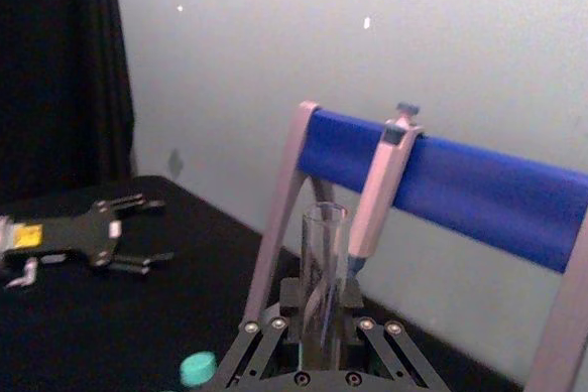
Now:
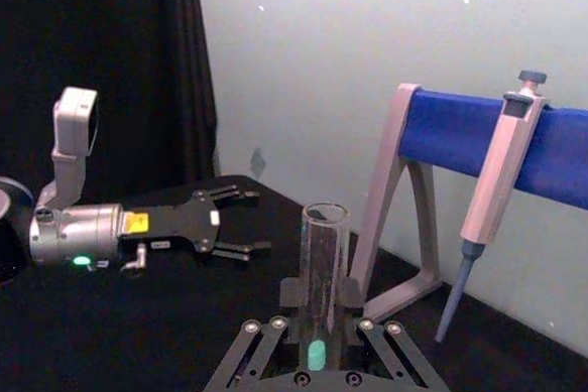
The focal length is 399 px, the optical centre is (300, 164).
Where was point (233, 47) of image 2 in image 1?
[151, 45]
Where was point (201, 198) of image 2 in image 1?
[101, 208]
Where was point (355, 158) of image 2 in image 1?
[268, 165]
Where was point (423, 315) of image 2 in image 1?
hidden
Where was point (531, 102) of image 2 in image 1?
[404, 132]
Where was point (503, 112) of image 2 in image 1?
[382, 139]
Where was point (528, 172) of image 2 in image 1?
[404, 193]
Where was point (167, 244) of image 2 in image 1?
[60, 258]
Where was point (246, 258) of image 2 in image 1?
[145, 271]
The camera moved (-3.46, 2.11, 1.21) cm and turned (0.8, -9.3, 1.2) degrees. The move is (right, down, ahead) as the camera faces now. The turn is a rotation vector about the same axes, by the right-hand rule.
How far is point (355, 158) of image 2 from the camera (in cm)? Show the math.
In image 1: (268, 165)
Lens distortion: small
Corrected for the turn = (268, 165) rotated by (-0.8, 9.3, -1.2) degrees = (333, 171)
Parallax in x = 333 − 355 = -22 px
Pixels from centre = 333 − 300 = 33 px
Depth = (focal length × move right − pixels from centre × move ahead) / parallax = (399 × (-3.46) − 33 × 1.21) / (-22) = (-1380.54 − 39.93) / (-22) = -1420.47 / (-22) = 64.6 cm
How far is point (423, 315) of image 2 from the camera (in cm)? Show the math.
In image 1: hidden, so can't triangulate
Estimated depth ≈ 47.2 cm
